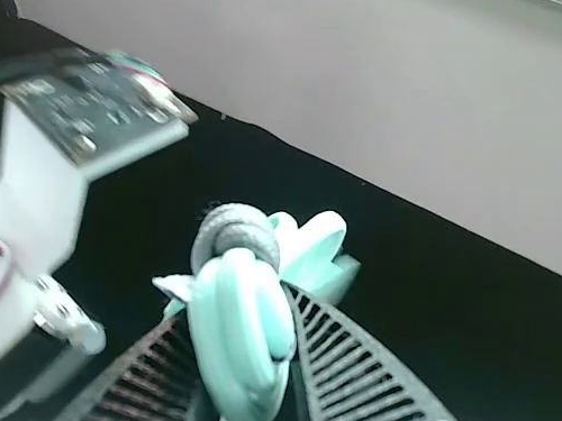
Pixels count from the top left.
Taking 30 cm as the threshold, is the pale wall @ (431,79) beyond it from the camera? Yes.
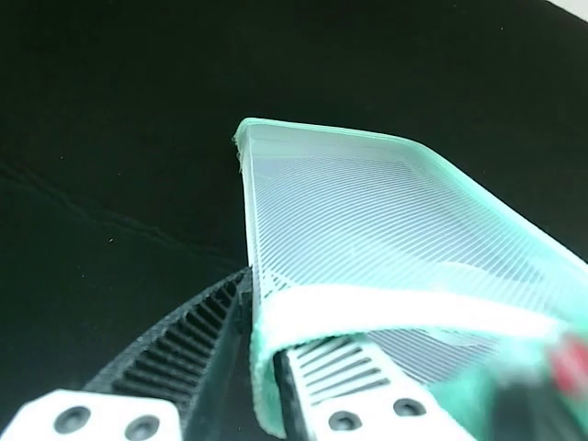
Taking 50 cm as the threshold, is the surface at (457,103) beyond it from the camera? No.
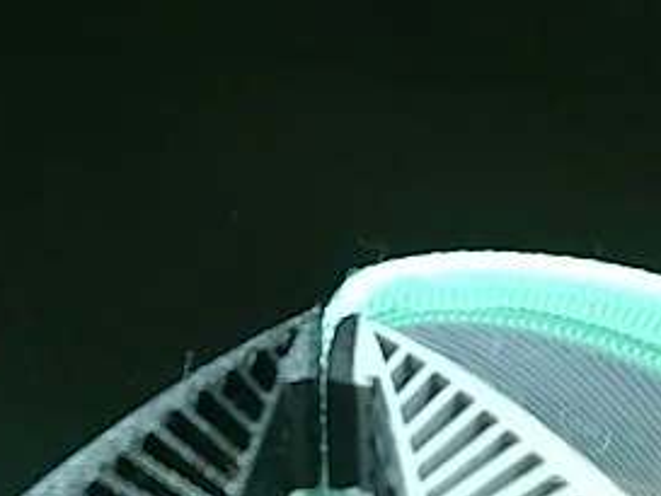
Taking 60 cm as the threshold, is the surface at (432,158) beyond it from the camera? No.
